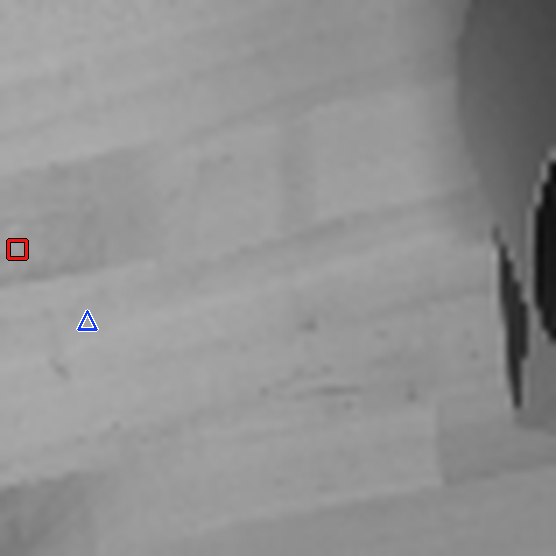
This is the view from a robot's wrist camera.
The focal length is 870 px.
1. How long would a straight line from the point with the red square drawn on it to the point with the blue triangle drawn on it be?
3.5 cm.
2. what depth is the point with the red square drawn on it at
34.3 cm.
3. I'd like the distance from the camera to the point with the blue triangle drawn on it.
35.4 cm.
